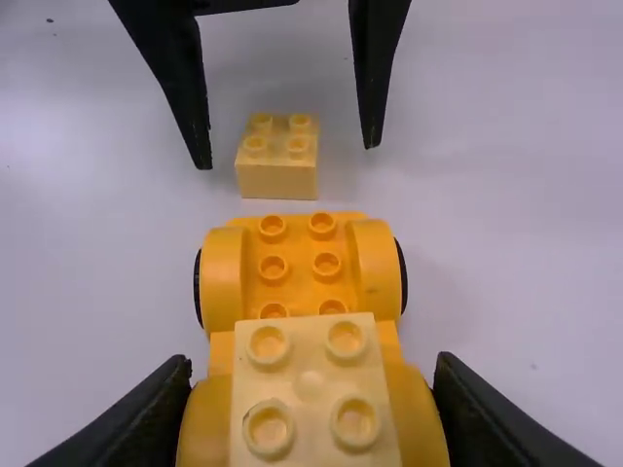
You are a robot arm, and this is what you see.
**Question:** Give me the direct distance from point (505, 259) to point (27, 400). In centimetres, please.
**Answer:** Approximately 16.6 centimetres

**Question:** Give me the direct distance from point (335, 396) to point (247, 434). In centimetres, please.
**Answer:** Approximately 1.8 centimetres

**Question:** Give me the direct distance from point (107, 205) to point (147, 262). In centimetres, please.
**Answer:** Approximately 3.9 centimetres

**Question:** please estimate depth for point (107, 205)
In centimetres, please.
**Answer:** Approximately 16.3 centimetres

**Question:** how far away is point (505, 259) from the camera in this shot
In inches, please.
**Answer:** Approximately 5.6 inches

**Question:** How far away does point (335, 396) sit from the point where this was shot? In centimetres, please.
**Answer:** Approximately 7.6 centimetres

